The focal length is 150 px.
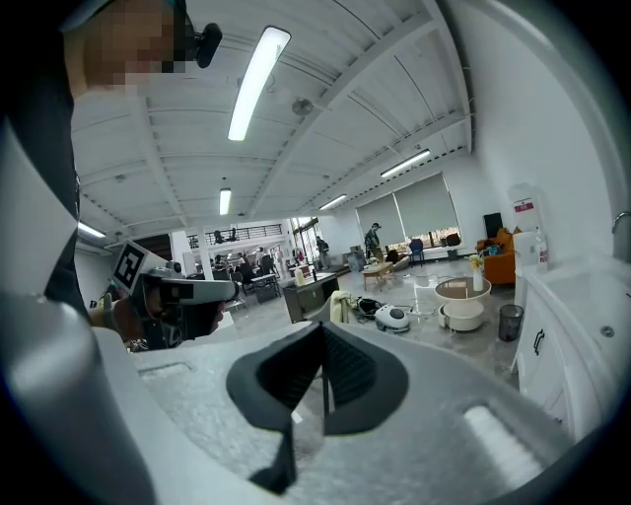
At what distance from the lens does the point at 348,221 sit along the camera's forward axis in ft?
19.100

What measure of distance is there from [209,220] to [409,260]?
21.030ft

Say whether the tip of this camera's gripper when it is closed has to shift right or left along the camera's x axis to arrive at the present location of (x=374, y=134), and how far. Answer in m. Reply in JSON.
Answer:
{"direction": "right", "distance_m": 1.062}

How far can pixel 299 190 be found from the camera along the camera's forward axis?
4.098 metres

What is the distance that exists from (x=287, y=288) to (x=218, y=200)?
2870 mm

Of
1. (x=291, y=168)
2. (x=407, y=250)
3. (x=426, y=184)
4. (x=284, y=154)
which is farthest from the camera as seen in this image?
(x=407, y=250)

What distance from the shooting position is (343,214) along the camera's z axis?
19.234 feet

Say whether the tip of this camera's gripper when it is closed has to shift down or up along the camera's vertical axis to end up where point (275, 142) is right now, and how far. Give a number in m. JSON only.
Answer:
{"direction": "up", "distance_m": 1.735}

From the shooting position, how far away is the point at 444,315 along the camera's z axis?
1287 millimetres

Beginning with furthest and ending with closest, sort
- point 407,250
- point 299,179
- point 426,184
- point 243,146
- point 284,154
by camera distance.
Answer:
point 407,250
point 426,184
point 299,179
point 284,154
point 243,146

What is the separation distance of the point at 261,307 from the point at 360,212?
5.203 metres

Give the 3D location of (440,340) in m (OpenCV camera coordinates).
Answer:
(1.281, 0.970, 1.151)

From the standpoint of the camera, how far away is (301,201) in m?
4.711

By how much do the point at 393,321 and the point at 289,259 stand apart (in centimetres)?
402.3

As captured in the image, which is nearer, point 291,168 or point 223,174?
point 223,174

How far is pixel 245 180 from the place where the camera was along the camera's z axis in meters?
2.788

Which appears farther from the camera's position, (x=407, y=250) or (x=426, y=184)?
(x=407, y=250)

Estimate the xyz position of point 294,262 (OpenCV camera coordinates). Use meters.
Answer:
(-0.819, 0.509, 5.141)

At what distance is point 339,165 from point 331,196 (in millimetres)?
1473

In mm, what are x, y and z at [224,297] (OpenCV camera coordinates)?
(-133, 70, 187)

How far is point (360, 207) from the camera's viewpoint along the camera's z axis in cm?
614.1

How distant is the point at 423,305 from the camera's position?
198.6 centimetres

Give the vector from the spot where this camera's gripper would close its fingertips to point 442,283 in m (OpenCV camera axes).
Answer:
(1.535, 0.381, 1.392)

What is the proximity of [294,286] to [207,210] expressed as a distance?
3382 millimetres

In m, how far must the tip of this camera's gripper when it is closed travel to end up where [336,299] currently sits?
1.067

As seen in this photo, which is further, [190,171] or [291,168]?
[291,168]

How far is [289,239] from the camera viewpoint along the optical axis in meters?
5.152
